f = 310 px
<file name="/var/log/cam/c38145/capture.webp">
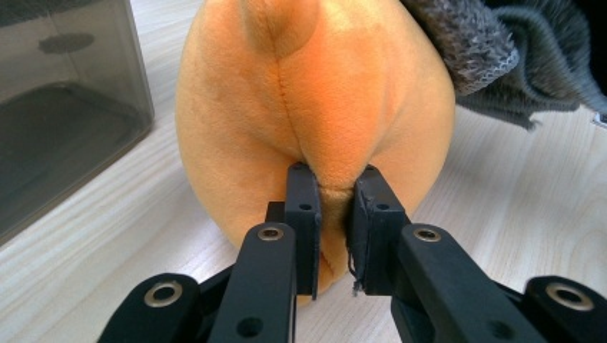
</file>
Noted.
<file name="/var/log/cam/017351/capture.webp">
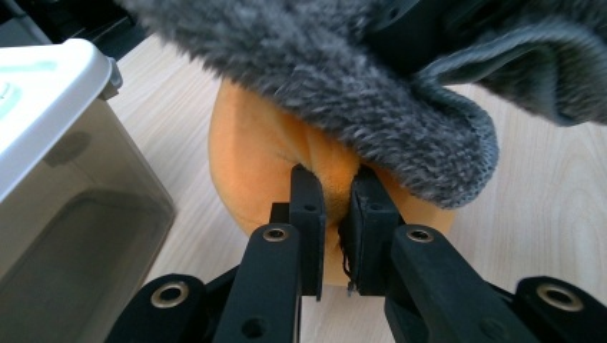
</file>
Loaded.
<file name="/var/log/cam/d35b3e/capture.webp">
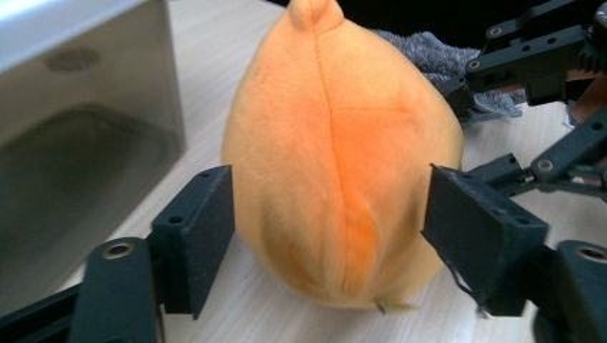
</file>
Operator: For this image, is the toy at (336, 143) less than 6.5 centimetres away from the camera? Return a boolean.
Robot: false
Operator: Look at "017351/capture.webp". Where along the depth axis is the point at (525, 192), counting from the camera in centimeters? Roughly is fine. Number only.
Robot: 21
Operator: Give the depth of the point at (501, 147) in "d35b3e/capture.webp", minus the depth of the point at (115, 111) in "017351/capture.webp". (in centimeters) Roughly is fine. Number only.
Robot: -9
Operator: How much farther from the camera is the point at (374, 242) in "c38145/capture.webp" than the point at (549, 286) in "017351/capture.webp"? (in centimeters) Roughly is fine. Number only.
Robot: 2
